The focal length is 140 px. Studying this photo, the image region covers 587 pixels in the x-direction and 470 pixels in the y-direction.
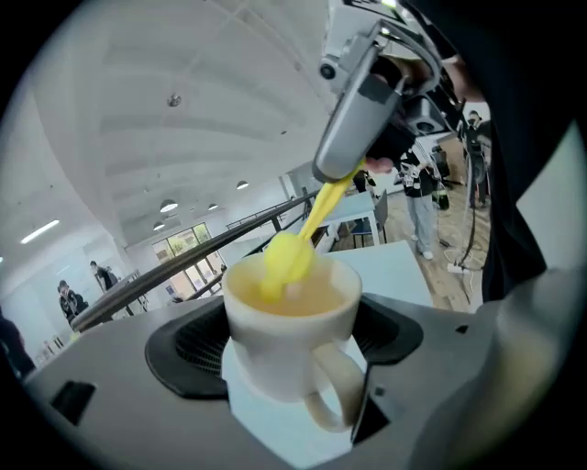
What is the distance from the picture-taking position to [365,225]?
1.683m

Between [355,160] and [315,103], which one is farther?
[315,103]

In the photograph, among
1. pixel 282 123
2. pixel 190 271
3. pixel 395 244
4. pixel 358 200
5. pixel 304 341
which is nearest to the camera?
pixel 304 341

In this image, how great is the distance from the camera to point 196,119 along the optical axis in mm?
2308

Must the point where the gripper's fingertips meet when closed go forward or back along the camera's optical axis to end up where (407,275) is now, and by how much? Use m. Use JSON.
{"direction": "forward", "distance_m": 0.218}

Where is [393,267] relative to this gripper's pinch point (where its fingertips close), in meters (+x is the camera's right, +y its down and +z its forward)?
(0.328, 0.072, 0.276)

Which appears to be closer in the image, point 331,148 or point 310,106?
point 331,148

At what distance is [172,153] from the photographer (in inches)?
111.92

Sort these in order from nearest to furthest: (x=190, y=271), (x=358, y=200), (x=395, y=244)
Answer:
(x=395, y=244), (x=358, y=200), (x=190, y=271)

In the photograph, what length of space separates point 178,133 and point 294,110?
11.147 ft

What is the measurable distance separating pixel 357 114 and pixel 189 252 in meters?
0.861

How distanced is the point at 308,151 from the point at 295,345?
19.375ft

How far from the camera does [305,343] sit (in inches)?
2.69

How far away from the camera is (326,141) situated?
3.08 inches

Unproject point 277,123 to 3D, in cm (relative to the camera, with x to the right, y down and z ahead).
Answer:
(-47.2, -365.1, 403.0)

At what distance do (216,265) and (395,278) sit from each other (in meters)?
8.169

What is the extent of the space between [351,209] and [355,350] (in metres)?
1.325

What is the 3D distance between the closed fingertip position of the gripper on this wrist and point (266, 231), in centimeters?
684.5

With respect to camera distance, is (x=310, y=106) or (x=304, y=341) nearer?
(x=304, y=341)

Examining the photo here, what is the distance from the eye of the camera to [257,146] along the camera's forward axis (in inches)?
199.95

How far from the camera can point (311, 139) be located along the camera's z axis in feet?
15.627

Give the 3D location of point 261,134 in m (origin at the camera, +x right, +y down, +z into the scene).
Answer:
(-1.063, -3.455, 4.357)

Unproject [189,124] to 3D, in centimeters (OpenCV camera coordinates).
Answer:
(-239.4, -248.2, 230.8)

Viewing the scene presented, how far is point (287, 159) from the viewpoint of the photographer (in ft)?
17.690

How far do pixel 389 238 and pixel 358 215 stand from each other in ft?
4.527

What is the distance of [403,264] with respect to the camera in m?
0.375

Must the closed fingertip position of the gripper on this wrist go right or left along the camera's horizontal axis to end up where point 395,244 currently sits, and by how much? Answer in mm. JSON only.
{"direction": "right", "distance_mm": 420}
